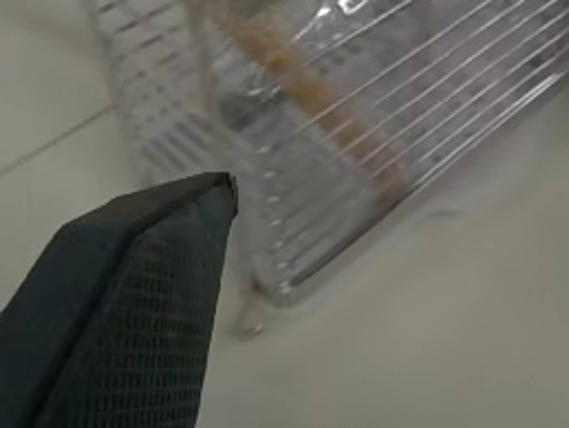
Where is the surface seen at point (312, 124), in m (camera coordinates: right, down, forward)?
(0.009, -0.028, 0.272)

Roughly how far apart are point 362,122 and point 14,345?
226 millimetres

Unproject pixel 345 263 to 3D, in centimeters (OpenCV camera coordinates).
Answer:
(2.2, 1.7, 30.6)

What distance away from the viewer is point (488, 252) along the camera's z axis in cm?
30.3

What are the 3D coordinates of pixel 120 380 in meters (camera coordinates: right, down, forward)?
(-0.013, 0.013, 0.073)

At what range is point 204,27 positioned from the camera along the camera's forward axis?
0.211 meters

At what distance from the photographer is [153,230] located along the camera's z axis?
0.082 meters

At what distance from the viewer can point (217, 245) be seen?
0.101 metres

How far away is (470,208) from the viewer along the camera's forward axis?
315mm

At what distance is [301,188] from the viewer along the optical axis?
0.292 m

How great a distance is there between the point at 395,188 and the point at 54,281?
9.65 inches

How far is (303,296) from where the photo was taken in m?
0.300

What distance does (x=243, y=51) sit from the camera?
230 mm

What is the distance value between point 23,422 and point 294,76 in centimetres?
19.7

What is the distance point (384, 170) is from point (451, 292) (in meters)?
0.048

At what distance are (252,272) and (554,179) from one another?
0.385 feet

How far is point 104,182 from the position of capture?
0.344 meters
